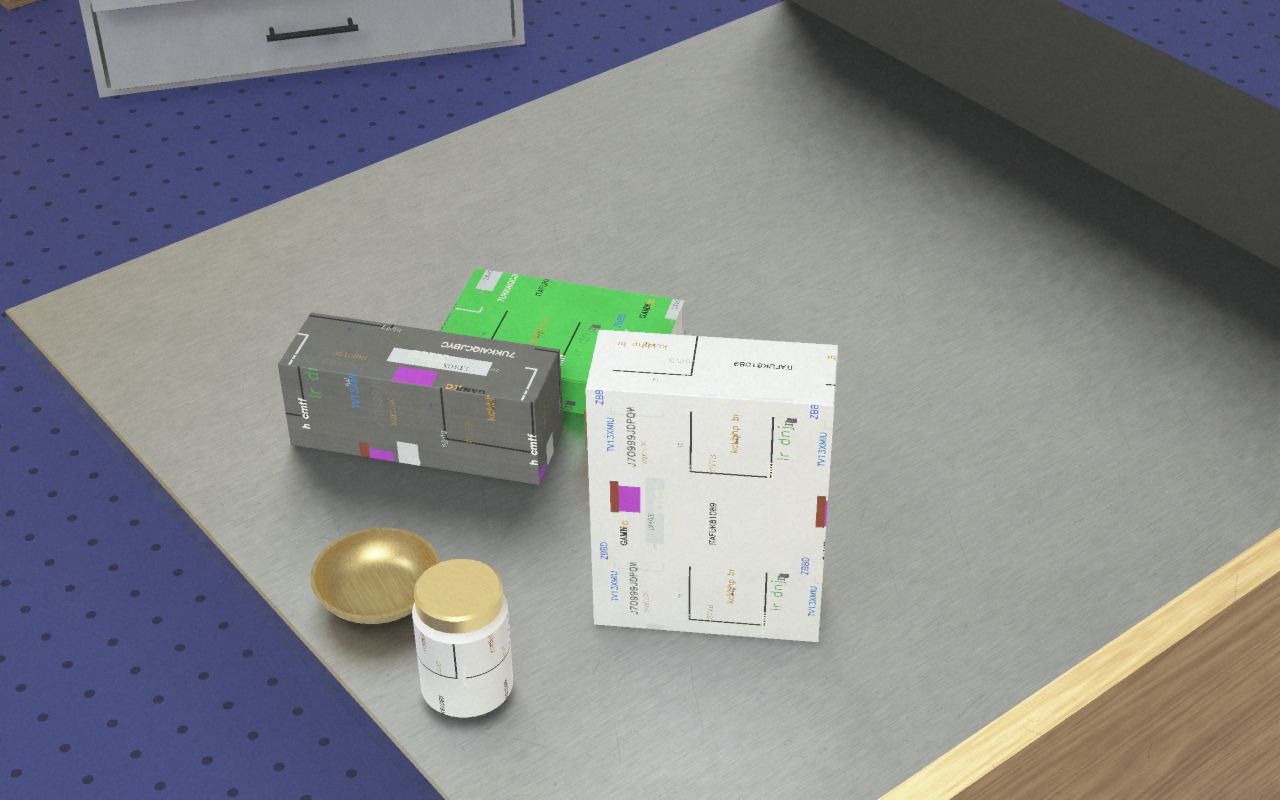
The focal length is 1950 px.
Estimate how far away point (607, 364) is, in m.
1.249
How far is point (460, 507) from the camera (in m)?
1.462
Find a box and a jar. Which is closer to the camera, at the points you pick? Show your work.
Box: at (423, 397), depth ≈ 145.3 cm
Jar: at (462, 638), depth ≈ 124.8 cm
Comparison: 124.8 < 145.3
Closer: jar
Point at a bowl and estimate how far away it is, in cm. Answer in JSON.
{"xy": [372, 574], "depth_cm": 140.1}
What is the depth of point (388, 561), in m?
1.409
